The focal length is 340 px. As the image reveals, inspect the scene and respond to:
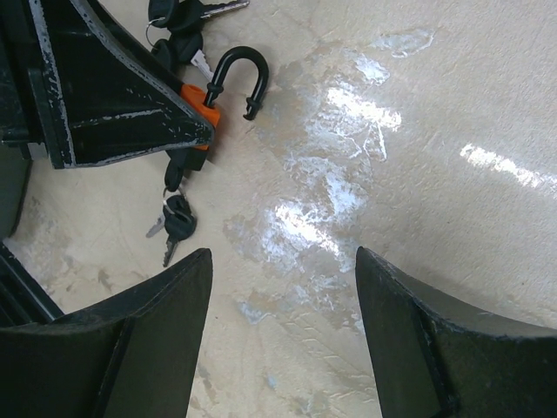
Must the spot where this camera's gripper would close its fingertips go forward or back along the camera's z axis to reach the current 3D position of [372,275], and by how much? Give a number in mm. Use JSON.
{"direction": "back", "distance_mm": 31}

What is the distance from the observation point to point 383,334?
105 mm

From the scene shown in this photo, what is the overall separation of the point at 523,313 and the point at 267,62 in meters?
0.197

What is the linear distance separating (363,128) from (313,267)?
0.283 feet

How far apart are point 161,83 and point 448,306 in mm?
166

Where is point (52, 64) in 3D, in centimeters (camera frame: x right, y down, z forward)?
(-9.5, -6.1, 13.8)

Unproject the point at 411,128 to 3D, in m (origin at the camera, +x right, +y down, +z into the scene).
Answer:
(0.066, -0.045, 0.178)

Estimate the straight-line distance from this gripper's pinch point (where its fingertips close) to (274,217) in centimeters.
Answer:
7.3

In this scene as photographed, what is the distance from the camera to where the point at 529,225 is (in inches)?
6.09

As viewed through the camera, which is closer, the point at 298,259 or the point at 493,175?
the point at 493,175

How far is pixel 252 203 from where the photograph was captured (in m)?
0.228

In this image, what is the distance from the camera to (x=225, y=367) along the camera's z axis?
0.246 m

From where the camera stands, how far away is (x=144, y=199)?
279 mm

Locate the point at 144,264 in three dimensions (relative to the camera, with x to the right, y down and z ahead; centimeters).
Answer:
(-11.6, 4.1, 28.2)

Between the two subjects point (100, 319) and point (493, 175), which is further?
point (493, 175)

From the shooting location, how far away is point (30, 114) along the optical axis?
15.3 cm

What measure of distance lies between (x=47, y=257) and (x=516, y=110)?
16.55 inches

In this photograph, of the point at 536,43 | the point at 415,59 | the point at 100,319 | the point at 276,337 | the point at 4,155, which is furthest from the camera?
the point at 4,155

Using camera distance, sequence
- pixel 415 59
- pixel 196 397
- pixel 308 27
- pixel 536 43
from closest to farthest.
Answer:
pixel 536 43 → pixel 415 59 → pixel 308 27 → pixel 196 397

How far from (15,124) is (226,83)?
4.94 inches

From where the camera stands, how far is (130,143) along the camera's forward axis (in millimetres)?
187

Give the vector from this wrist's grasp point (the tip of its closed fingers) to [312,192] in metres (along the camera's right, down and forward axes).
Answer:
(0.018, -0.031, 0.057)

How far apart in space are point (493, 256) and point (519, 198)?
0.029 metres

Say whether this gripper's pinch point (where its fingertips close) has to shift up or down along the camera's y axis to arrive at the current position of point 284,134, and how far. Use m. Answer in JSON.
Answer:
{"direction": "up", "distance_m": 0.068}

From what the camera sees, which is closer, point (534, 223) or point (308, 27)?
point (534, 223)

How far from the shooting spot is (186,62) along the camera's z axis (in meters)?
0.246

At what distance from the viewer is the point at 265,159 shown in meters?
0.221
